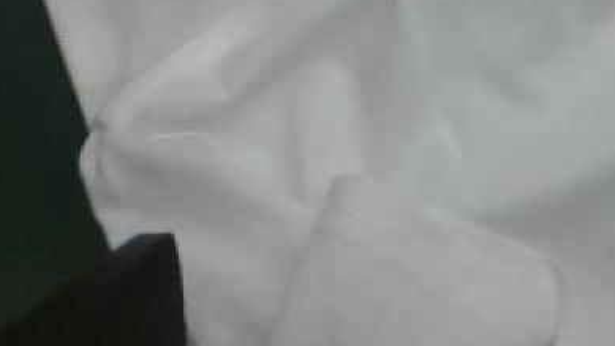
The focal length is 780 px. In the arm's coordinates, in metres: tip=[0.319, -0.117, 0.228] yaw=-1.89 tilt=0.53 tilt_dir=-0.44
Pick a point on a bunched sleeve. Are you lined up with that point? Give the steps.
Bunched sleeve: at (394, 324)
Where the gripper would land: (399, 248)
Offset right in the picture: about -0.002 m
Offset up in the picture: about -0.021 m
Picture right, in the arm's axes = (cos(yaw), sin(yaw)) = (cos(-1.89), sin(-1.89)) = (-0.314, -0.949)
Picture up, in the arm's axes = (-sin(yaw), cos(yaw)) = (0.949, -0.314)
Move = offset right * picture right + offset up * picture up = -0.002 * (-0.314, -0.949) + (-0.021) * (0.949, -0.314) = (-0.019, 0.008) m
Goal = tip + move = (0.319, -0.117) + (-0.019, 0.008) = (0.300, -0.109) m
Length of the move = sqrt((-0.019)^2 + 0.008^2) = 0.021 m
Lined up (within 0.02 m)? 0.021 >= 0.02, so no
